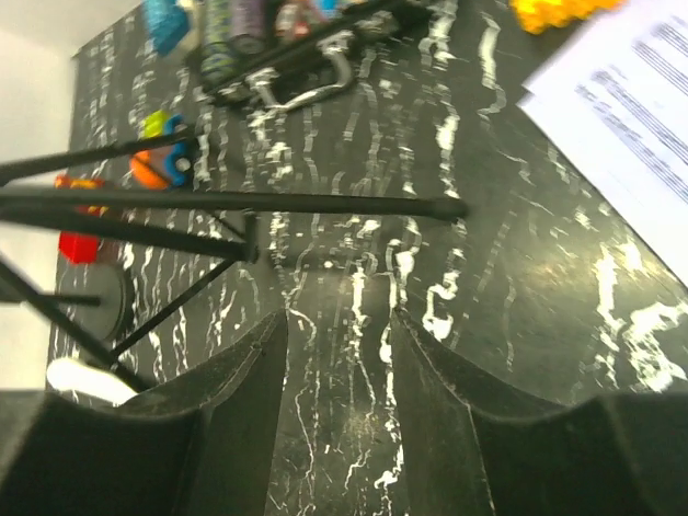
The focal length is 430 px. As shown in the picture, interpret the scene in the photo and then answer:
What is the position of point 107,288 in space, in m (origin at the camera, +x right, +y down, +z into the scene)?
(-0.336, 0.044, 0.606)

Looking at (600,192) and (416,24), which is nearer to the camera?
(600,192)

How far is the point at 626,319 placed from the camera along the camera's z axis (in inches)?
10.46

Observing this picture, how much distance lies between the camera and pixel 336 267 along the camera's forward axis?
39.9 cm

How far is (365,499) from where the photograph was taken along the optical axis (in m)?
0.352

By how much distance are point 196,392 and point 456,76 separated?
1.143 feet

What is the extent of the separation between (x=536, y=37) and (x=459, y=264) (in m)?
0.179

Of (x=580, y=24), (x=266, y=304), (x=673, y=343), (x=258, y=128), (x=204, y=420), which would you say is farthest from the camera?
(x=258, y=128)

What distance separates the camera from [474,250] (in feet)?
1.073

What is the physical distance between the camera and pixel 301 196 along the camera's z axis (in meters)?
0.290

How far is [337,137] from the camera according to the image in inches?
16.49

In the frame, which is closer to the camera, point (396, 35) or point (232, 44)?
point (396, 35)

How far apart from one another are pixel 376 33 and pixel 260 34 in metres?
0.148

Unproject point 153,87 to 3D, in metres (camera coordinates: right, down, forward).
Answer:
(-0.281, -0.252, 0.632)

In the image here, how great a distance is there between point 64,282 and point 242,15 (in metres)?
0.545

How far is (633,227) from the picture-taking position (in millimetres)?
268

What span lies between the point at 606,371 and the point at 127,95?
0.729 meters

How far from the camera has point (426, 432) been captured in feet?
0.289

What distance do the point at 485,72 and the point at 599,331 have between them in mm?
211

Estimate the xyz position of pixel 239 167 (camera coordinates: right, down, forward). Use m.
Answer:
(-0.121, -0.105, 0.498)

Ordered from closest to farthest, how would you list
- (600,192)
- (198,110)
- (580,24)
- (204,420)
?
(204,420) < (600,192) < (580,24) < (198,110)

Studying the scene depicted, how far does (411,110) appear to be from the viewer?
0.375 metres

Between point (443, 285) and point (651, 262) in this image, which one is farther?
point (443, 285)
